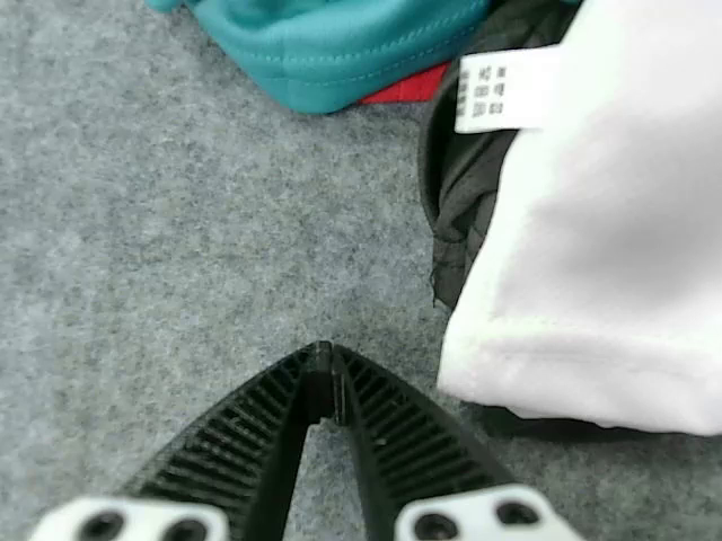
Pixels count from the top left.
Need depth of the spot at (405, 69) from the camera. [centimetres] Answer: about 13.1 centimetres
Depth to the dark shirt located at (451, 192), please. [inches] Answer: about 4.3 inches
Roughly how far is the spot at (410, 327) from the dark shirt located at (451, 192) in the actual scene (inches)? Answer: about 1.7 inches
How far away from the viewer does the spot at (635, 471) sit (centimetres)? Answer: about 13.1 centimetres
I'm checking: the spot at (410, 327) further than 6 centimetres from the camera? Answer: yes
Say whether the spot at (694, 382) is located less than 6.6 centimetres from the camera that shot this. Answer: no
